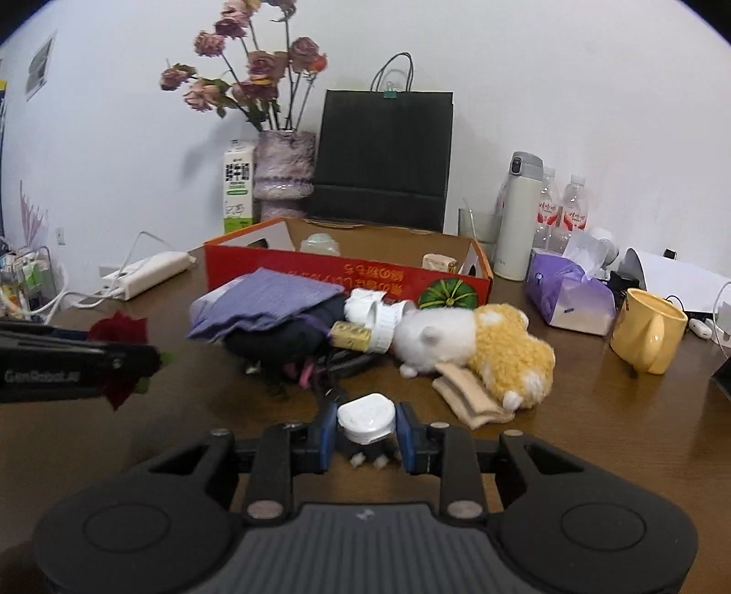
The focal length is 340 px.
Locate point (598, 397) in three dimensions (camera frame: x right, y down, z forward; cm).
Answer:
(21.3, 6.3, 25.6)

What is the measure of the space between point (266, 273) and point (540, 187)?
1.510ft

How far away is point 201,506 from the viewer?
5.3 cm

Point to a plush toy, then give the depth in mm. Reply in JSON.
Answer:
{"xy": [480, 347], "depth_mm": 252}

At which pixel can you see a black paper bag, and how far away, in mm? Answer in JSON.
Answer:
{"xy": [384, 156], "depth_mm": 549}

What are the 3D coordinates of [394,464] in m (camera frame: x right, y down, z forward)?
(0.016, 0.080, 0.190)

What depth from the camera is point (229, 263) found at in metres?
0.353

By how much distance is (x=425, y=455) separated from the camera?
94mm

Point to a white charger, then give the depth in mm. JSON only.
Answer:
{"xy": [366, 418], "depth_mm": 134}

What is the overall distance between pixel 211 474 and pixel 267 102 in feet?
2.177

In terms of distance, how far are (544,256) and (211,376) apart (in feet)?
1.524

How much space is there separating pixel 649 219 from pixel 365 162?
2.061 ft

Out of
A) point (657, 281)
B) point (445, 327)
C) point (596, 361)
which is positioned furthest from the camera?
point (657, 281)

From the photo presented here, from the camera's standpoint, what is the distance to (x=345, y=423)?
0.434ft

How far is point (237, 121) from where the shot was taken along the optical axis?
2.223ft

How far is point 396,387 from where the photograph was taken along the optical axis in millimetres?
259

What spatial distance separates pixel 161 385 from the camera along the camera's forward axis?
0.232m

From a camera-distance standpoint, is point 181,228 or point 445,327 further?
point 181,228

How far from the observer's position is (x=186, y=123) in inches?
27.72

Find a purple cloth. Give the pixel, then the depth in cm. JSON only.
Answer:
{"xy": [270, 297], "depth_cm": 25.9}

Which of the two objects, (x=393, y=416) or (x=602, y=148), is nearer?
(x=393, y=416)

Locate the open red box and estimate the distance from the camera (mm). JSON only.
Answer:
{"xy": [347, 270], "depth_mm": 327}
